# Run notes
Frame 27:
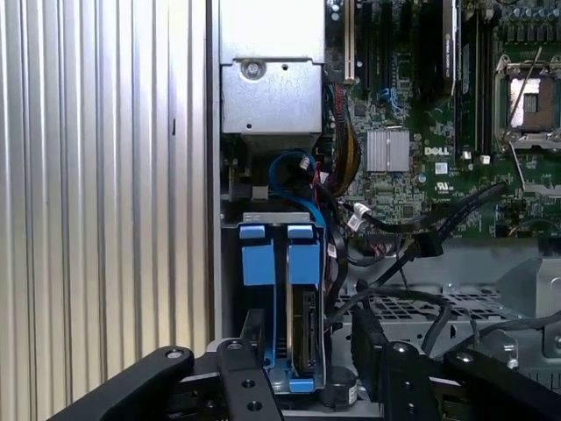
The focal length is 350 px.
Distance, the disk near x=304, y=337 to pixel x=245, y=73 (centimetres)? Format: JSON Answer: {"answer_cm": 17.7}
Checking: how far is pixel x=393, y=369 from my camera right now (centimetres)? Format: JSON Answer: {"answer_cm": 9.5}
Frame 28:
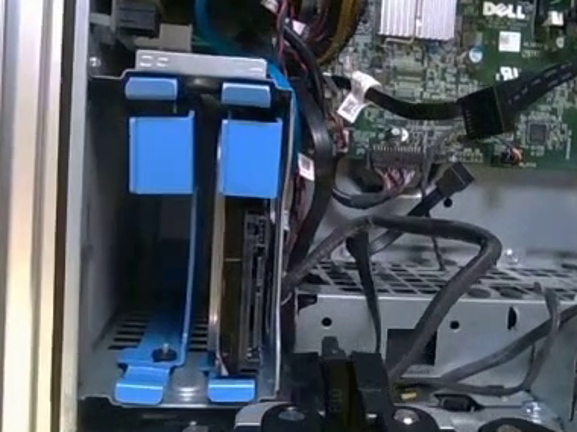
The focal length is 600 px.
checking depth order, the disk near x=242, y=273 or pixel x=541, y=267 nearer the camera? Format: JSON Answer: {"answer": "disk near x=242, y=273"}
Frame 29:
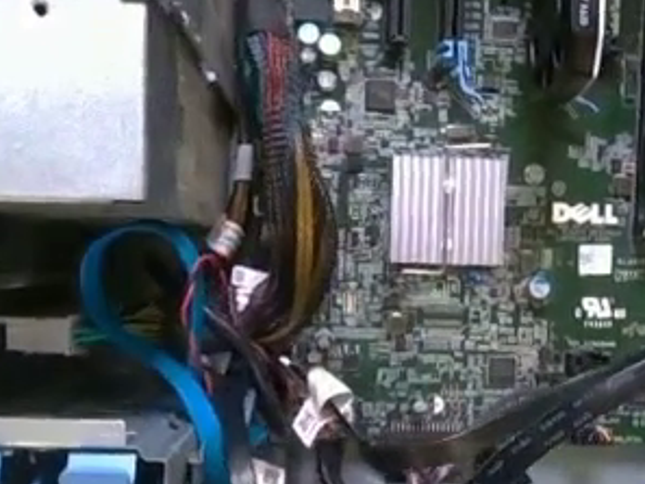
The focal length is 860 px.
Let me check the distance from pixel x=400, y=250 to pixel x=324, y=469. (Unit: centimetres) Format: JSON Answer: {"answer_cm": 9.2}
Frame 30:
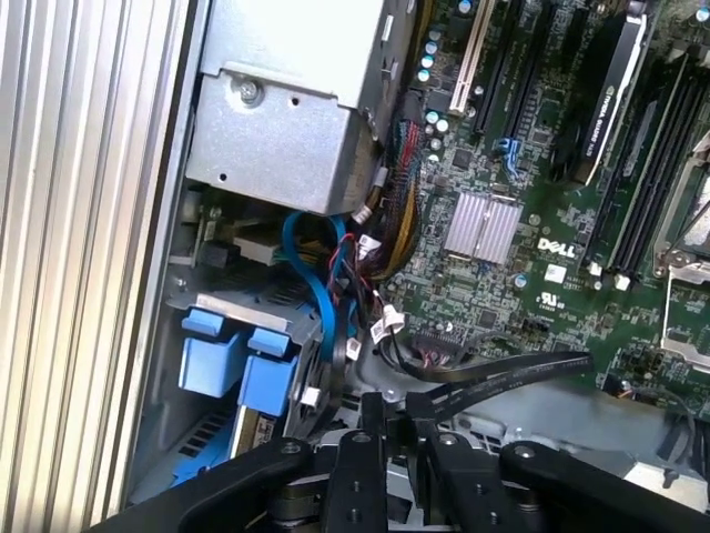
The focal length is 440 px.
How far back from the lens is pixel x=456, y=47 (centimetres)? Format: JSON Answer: {"answer_cm": 29.1}
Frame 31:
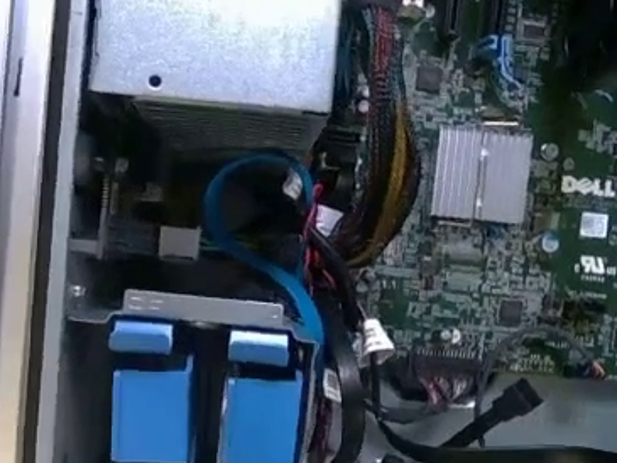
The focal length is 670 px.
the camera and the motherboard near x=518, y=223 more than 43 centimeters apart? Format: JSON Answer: {"answer": false}
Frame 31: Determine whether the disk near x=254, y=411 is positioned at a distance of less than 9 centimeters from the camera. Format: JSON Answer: {"answer": false}
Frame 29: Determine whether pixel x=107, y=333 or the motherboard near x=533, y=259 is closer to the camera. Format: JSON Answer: {"answer": "pixel x=107, y=333"}
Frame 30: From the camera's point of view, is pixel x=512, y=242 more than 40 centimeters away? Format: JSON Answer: {"answer": false}
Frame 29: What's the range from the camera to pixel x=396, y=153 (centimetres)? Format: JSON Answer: {"answer_cm": 33.4}
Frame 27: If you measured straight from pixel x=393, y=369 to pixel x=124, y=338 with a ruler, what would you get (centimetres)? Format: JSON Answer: {"answer_cm": 36.7}
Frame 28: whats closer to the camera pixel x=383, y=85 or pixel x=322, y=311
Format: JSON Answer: {"answer": "pixel x=322, y=311"}
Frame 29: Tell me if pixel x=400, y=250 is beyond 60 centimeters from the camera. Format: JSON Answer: {"answer": false}
